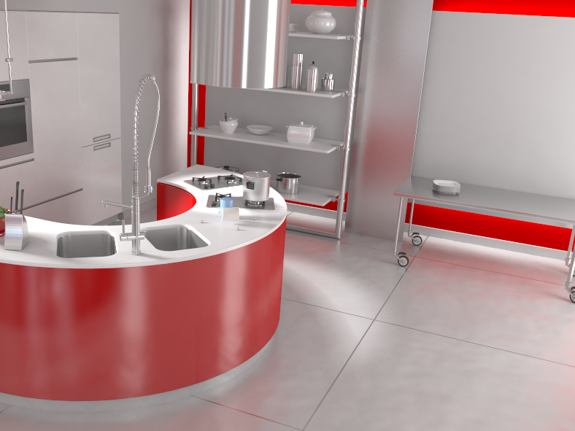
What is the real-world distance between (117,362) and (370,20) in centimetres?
409

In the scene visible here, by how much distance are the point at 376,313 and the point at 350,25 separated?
287 centimetres

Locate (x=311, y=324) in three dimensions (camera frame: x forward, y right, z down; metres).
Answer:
(4.65, 0.17, 0.79)

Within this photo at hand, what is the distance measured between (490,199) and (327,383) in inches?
101

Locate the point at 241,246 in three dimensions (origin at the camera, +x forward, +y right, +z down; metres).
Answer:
(3.61, -0.26, 0.18)

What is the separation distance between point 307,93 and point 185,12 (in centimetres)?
204

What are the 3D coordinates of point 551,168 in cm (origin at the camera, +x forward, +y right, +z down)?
(588, 235, -42)

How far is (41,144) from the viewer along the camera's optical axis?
17.4ft

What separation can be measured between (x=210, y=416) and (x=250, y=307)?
671 millimetres

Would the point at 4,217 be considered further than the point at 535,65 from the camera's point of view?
No

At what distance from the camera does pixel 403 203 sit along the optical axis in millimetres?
6395

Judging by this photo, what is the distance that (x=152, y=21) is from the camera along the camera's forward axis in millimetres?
6498

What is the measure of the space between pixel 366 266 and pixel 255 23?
8.57 ft

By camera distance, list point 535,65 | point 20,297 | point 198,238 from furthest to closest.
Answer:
point 535,65, point 198,238, point 20,297

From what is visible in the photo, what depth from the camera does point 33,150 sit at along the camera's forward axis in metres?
5.23

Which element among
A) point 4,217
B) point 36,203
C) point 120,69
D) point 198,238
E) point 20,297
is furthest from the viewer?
point 120,69

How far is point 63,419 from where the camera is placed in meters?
3.39

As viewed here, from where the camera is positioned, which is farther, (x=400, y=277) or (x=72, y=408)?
(x=400, y=277)

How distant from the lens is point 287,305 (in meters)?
4.92

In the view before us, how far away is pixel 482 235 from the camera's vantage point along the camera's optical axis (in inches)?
258

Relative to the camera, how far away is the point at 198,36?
4.11 m

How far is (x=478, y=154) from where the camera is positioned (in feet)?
20.0

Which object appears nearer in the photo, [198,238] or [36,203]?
[198,238]
